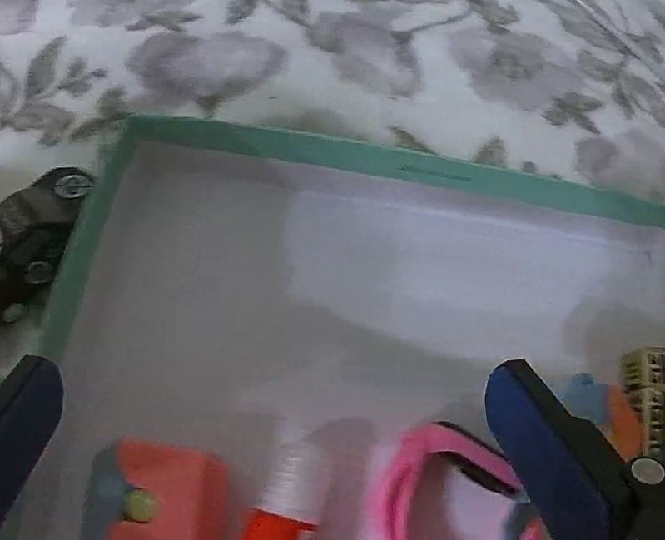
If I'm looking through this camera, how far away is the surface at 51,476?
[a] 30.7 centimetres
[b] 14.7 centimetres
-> [b]
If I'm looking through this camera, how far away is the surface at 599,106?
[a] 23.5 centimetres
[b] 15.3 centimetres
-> [a]
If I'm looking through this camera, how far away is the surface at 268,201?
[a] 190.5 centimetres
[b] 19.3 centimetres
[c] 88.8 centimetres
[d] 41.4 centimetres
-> [b]
